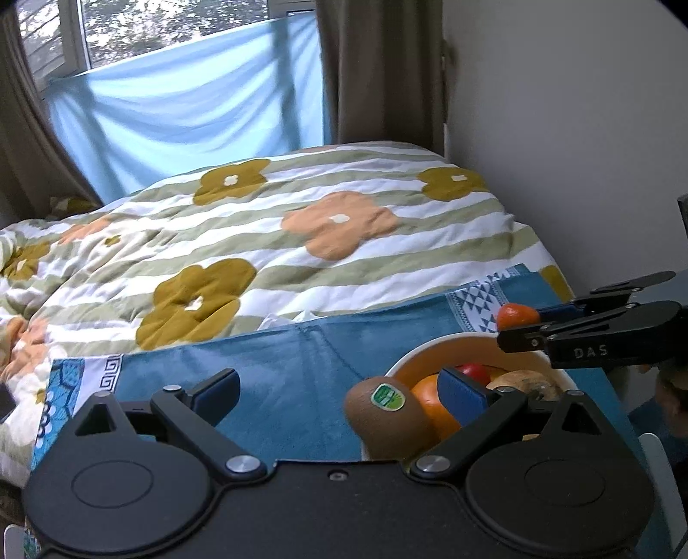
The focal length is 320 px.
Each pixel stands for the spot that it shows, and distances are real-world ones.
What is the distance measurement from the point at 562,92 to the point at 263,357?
957 millimetres

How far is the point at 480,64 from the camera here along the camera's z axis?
0.894m

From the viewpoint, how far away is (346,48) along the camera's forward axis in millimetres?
1019

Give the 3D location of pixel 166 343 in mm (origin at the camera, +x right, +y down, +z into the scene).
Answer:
(-353, 124, 560)

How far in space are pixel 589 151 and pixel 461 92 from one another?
647mm

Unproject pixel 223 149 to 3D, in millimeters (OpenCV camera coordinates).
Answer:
(-551, -609, 1333)

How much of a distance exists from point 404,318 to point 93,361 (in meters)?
0.383

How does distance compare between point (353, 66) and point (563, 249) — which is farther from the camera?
point (353, 66)

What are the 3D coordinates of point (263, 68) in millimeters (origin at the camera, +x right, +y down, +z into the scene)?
(-341, -928, 1154)

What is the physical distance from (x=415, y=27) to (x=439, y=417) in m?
1.405

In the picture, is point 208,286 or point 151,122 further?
point 151,122

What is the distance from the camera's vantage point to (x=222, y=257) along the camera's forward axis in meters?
0.722

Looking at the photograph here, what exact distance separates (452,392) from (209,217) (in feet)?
2.969

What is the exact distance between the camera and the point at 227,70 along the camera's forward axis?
1110 mm

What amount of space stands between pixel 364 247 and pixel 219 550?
28.36 inches

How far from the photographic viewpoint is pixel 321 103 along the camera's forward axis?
1342mm

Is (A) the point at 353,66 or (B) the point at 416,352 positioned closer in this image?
(B) the point at 416,352

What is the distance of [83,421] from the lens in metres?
0.064

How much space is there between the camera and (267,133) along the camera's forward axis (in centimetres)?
135.7

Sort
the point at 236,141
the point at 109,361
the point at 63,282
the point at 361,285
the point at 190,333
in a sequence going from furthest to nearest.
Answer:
the point at 236,141 > the point at 63,282 > the point at 361,285 > the point at 190,333 > the point at 109,361

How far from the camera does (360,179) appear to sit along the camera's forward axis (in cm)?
96.1

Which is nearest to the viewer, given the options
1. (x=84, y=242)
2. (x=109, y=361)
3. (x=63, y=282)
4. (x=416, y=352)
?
(x=416, y=352)

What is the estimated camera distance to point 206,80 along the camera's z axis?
3.633ft
